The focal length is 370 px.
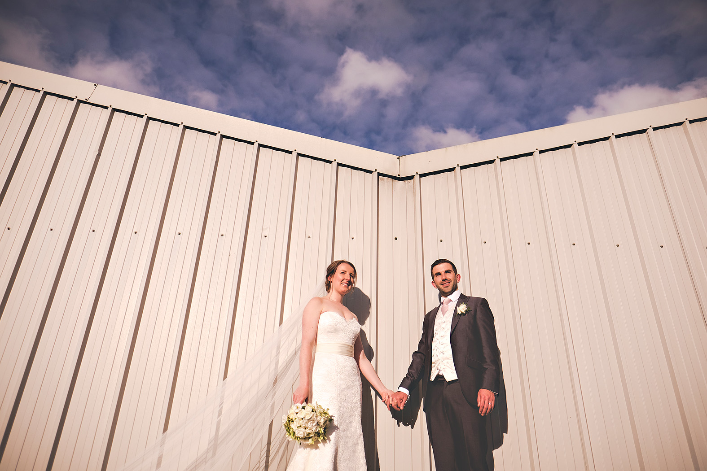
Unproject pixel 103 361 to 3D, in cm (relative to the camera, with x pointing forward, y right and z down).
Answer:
(352, -238, 120)

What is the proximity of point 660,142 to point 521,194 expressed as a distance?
154cm

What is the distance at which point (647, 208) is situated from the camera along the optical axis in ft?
12.9

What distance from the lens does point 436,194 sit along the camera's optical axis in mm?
4844

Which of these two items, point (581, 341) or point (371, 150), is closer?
point (581, 341)

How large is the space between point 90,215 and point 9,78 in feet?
6.35

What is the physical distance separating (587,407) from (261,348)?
3.15 metres

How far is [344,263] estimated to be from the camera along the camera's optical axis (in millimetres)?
3943

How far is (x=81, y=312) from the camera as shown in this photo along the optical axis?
11.9 feet

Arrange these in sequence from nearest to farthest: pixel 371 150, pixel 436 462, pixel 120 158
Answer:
pixel 436 462, pixel 120 158, pixel 371 150

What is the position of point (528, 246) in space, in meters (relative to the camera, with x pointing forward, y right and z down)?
(4.18, 1.98, 0.12)

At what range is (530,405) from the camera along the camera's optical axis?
362 centimetres

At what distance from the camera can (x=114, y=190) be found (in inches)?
161

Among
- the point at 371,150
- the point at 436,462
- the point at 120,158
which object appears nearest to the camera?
the point at 436,462

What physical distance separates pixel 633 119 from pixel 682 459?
3.43m

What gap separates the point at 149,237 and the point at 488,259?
378 centimetres

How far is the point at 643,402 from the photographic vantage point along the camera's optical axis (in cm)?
337

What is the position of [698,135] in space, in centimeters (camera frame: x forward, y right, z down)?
(400, 374, -109)

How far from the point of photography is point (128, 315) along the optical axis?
370cm

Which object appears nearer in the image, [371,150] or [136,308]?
[136,308]

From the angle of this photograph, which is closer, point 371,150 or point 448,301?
point 448,301

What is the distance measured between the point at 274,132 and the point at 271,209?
3.46 feet

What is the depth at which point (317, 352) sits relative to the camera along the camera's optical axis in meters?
3.33
